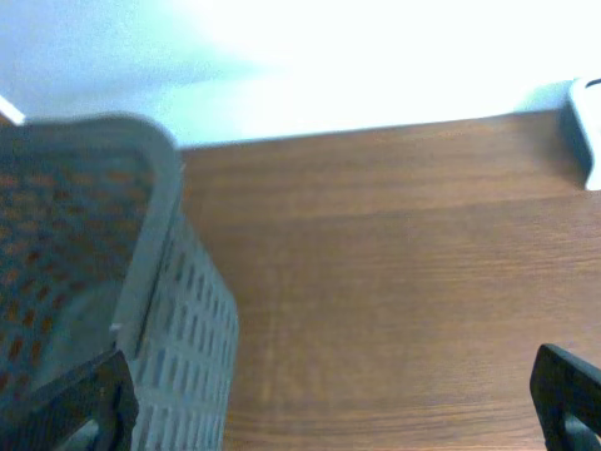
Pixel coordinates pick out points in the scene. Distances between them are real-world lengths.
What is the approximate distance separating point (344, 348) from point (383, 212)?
0.617 ft

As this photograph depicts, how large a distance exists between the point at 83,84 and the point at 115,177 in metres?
0.323

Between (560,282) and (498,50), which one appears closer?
(560,282)

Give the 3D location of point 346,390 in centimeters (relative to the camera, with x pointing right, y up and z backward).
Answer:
(5.1, -18.2, -44.5)

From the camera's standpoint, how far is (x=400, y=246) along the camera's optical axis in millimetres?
516

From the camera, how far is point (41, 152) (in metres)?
0.318

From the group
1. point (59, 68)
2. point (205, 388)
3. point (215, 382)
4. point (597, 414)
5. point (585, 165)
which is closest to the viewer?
point (597, 414)

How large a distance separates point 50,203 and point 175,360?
20.0cm

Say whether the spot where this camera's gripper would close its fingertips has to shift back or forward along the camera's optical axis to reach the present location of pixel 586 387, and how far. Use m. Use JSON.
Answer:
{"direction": "back", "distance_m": 0.026}

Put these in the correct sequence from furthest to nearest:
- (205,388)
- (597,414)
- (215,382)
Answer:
1. (215,382)
2. (205,388)
3. (597,414)

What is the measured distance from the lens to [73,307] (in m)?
0.543

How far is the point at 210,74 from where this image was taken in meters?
0.551

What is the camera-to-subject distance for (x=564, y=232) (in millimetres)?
479

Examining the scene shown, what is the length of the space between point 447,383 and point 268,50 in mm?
446

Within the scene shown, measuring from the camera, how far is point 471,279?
475mm

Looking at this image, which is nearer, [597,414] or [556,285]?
[597,414]

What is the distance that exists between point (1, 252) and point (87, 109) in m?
0.260

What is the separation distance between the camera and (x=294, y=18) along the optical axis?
0.473 meters

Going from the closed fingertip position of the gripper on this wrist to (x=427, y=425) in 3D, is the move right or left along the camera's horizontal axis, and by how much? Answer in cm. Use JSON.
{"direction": "right", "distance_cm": 12.5}

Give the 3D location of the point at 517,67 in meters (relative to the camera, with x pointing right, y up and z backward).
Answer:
(0.285, 0.208, -0.509)

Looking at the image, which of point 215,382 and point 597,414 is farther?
point 215,382

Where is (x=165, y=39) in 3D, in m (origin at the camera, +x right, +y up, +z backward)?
(-0.163, 0.226, -0.508)

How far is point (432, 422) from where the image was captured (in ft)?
1.349

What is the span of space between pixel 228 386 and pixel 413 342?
0.686ft

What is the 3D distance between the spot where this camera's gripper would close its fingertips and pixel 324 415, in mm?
383

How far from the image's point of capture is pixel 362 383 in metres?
0.444

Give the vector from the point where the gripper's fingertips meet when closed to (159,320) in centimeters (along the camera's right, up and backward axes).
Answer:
(-9.9, -2.8, -18.0)
